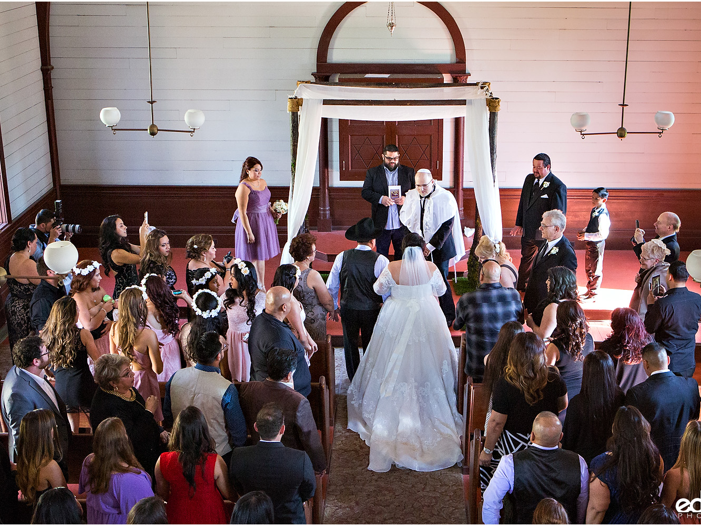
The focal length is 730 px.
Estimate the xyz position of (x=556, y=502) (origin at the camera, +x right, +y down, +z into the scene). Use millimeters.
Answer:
(867, 1007, 3069)

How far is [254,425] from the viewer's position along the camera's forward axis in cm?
412

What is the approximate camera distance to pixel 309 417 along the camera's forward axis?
419cm

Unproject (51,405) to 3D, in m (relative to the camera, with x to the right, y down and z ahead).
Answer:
(-1.84, 0.88, 4.50)

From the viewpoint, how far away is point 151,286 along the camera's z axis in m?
5.16

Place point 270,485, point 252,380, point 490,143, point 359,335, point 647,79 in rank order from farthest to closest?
point 647,79 → point 490,143 → point 359,335 → point 252,380 → point 270,485

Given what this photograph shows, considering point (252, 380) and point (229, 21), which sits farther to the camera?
point (229, 21)

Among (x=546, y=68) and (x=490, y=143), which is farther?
(x=546, y=68)

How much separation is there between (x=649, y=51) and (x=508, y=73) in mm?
1823

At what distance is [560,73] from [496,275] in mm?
5578

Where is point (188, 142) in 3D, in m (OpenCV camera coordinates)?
(-2.26, -1.67, 10.16)

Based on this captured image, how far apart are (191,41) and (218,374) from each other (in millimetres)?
6708

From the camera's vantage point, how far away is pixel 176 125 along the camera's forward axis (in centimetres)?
1001

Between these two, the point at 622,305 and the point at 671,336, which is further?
the point at 622,305

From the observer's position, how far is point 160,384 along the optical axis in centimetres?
499

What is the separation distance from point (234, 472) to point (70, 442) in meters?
1.29

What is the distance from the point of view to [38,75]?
375 inches

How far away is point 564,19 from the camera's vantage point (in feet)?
31.5

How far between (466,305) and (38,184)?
656 cm

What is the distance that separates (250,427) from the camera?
14.2ft

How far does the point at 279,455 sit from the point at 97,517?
0.92 m

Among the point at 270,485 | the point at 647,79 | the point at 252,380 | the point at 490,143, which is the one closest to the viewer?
the point at 270,485

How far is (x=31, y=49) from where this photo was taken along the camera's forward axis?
9.23 m
